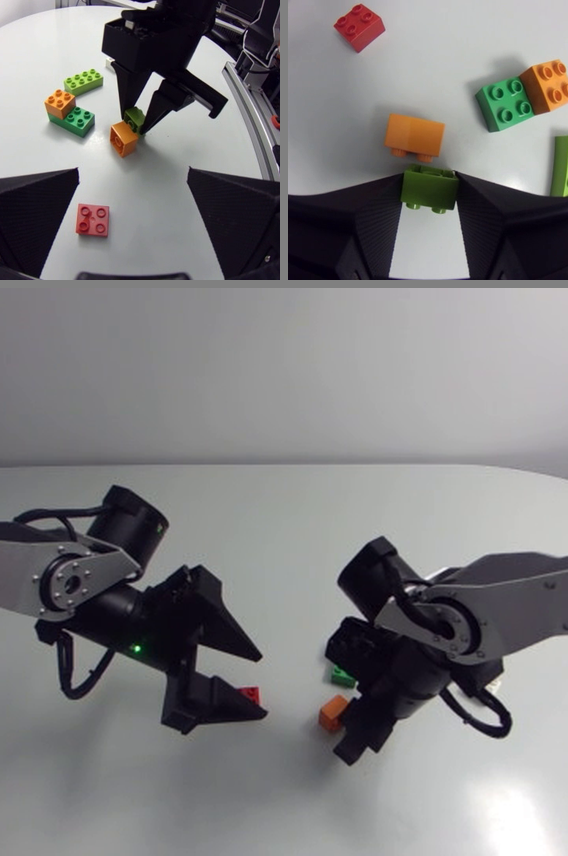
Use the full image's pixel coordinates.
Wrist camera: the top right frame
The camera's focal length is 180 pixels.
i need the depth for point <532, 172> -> 128mm.
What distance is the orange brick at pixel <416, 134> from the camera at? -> 97mm.
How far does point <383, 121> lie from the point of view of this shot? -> 128mm.
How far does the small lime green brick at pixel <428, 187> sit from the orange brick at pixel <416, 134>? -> 32mm.
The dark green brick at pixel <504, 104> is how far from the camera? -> 110mm.
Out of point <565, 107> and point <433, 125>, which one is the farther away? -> Point <565, 107>.
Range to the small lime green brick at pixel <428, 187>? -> 100mm.
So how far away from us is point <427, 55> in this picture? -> 129mm.
